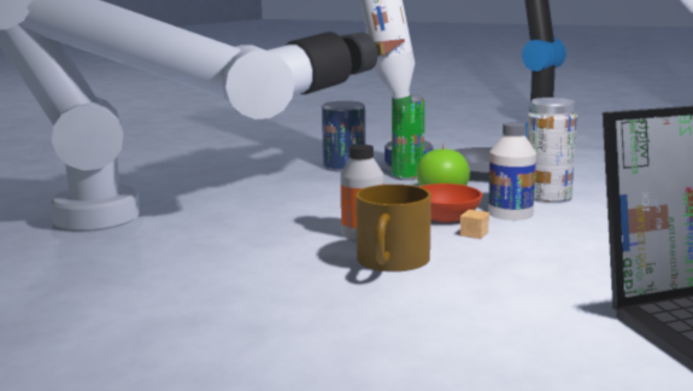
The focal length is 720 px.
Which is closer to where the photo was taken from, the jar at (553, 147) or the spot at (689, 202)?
the spot at (689, 202)
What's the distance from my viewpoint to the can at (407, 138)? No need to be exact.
113 centimeters
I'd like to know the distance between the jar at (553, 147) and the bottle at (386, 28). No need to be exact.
29 centimeters
